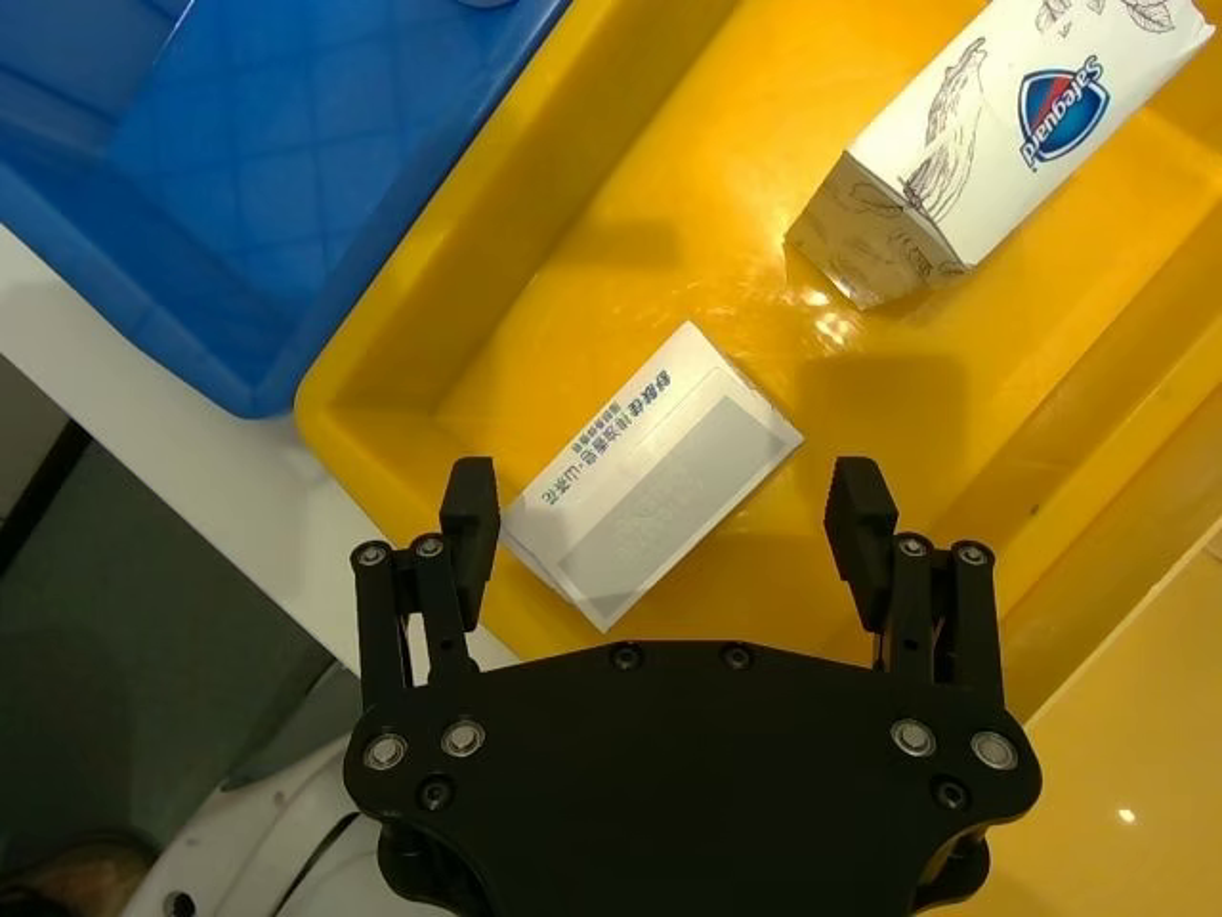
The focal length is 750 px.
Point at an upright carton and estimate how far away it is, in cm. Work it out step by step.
Position in the image: (955, 144)
Edge pixels: (932, 62), (1056, 189)
Apparent span = sqrt((1056 - 932)^2 + (189 - 62)^2) = 177 px
Actual span: about 3.4 cm
Distance from the camera = focal length * actual span / apparent span = 750 * 3.4 / 177 = 14.4 cm
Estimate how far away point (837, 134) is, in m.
0.239
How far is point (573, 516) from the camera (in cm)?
15.2
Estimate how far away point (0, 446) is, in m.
1.065
